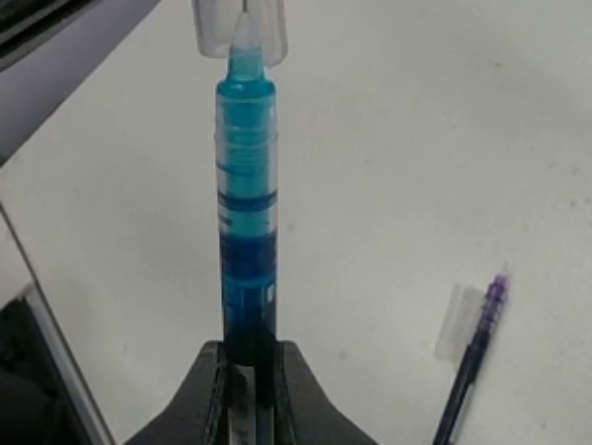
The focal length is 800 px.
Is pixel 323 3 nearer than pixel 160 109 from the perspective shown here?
Yes

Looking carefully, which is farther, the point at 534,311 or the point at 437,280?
the point at 437,280

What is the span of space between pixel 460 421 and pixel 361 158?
0.564 ft

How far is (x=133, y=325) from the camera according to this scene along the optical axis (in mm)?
517

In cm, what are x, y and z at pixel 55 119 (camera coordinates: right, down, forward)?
(-20.0, -8.5, 65.3)

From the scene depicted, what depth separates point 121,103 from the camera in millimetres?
618

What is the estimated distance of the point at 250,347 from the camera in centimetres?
13.4

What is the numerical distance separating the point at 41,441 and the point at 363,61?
31.6cm

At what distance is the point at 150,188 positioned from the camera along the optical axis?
563mm

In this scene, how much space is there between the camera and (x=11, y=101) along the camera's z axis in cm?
68.8

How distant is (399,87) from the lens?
49.4 cm

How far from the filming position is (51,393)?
0.51m

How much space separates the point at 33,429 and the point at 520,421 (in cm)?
28.9

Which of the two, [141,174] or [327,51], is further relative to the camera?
[141,174]

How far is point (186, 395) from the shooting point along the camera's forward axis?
11.4cm

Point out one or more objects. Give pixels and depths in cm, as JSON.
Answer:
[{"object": "blue pen", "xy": [246, 196], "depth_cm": 12.3}, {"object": "purple pen", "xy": [466, 385], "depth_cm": 38.9}]

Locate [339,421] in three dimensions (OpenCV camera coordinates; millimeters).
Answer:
(6, 26, 104)

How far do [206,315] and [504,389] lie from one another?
191 mm
